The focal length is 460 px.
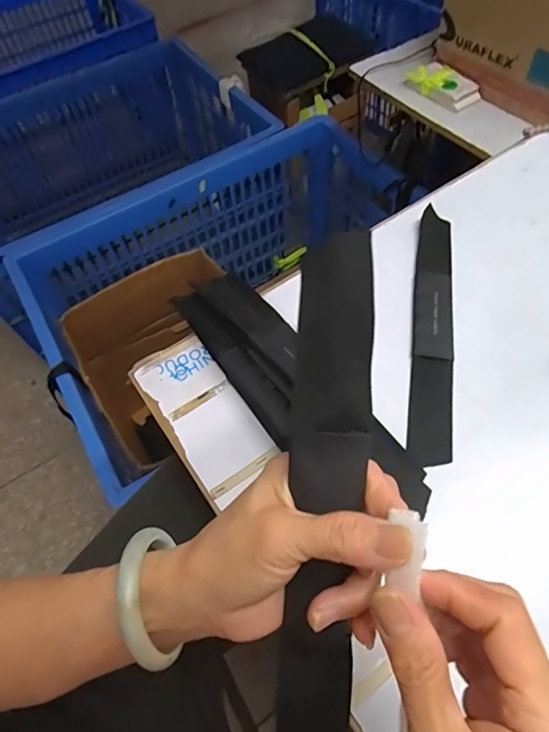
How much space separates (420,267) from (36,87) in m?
1.29

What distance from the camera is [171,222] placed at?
1.14m

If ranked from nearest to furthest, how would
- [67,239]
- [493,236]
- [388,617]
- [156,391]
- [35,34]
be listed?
[388,617] → [156,391] → [493,236] → [67,239] → [35,34]

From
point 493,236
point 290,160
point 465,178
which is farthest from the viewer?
point 290,160

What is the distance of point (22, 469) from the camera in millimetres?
1217

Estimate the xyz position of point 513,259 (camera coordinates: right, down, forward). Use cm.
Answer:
(26.1, -11.6, 50.5)

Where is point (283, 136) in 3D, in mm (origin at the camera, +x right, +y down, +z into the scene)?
(21, -541, 1091)

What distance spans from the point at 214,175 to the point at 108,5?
1022 mm

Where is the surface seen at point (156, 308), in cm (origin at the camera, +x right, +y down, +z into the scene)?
(-25.9, -12.7, 101.6)

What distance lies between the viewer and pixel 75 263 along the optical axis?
3.586 feet

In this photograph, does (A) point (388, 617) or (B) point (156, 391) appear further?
(B) point (156, 391)

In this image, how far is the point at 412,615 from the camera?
7.16 inches

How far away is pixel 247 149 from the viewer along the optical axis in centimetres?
107.8

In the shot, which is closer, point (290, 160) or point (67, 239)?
point (67, 239)

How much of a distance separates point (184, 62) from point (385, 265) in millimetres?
1305

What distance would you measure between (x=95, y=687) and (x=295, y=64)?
164.6cm

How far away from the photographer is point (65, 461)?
1225 millimetres

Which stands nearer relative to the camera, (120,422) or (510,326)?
(510,326)

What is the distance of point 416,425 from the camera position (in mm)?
415

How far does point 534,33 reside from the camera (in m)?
0.67

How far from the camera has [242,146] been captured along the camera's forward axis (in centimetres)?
107.8

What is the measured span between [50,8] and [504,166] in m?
1.95

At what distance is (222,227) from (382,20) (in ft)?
3.76
